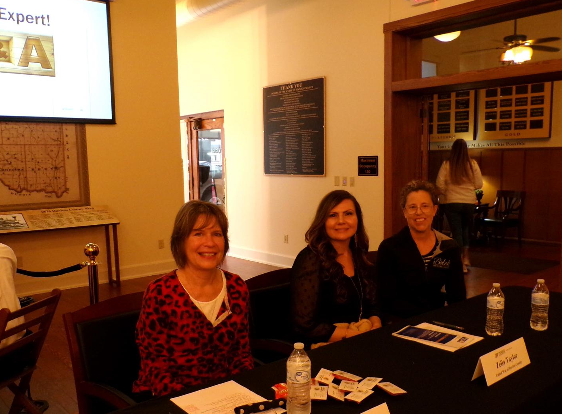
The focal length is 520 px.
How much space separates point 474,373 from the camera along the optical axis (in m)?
1.52

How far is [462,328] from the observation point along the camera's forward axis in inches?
77.6

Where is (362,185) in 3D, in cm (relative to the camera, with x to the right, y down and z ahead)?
(94, -24, 600)

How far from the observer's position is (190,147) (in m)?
9.01

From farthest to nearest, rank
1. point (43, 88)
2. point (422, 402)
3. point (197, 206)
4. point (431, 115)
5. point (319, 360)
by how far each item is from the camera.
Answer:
point (431, 115) → point (43, 88) → point (197, 206) → point (319, 360) → point (422, 402)

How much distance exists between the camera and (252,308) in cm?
240

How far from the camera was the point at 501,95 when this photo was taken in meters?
8.48

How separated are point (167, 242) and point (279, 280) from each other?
4.15 m

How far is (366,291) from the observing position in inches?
97.8

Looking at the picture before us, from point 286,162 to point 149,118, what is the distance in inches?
71.3

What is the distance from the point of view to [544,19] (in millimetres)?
5088

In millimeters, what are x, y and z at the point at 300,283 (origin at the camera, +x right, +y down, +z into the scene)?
(90, 341, 2330)

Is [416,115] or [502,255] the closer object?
[416,115]

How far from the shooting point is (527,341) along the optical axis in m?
1.84

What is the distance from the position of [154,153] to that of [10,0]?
2.03m

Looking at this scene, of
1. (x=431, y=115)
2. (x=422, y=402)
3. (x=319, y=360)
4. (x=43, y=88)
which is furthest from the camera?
(x=431, y=115)

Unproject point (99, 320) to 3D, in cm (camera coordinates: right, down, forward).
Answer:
(-66, 41, 192)

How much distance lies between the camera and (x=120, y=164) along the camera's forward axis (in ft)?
19.7

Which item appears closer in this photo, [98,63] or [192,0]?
[98,63]

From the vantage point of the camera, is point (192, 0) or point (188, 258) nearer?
point (188, 258)

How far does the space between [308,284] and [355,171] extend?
3879 mm

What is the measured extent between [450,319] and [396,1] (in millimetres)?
4225

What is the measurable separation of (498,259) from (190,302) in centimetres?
618
